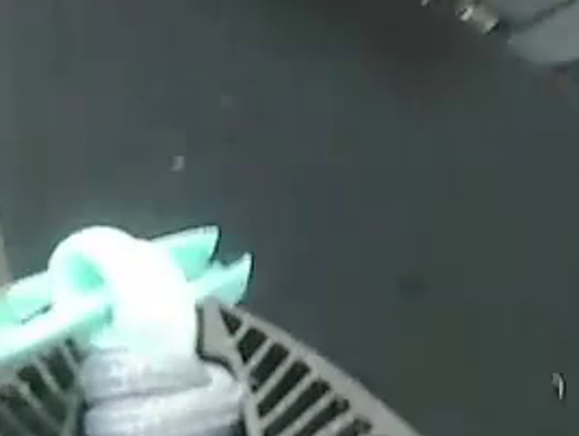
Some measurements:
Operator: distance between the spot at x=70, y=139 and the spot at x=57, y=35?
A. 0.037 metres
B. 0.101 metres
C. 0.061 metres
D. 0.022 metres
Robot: C
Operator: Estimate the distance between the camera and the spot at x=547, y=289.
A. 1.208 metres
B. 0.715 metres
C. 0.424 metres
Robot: C
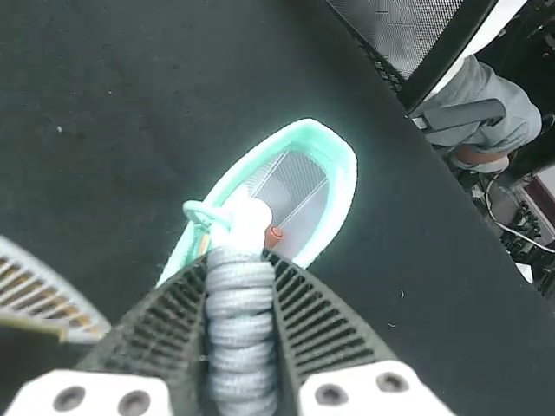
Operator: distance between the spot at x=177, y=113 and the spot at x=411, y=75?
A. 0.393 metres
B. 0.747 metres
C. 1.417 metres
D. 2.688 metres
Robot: A
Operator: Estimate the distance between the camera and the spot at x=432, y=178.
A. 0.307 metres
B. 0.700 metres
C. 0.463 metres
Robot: C
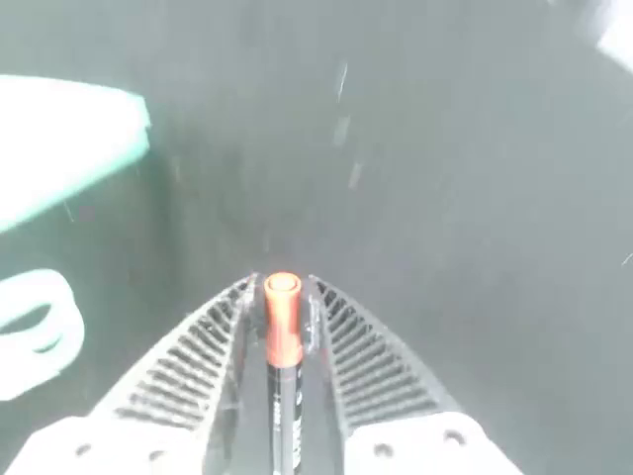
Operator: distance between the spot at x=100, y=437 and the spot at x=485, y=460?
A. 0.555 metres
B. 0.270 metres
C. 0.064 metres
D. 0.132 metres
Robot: C
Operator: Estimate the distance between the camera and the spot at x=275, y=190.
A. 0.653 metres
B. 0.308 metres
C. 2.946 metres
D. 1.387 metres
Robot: B
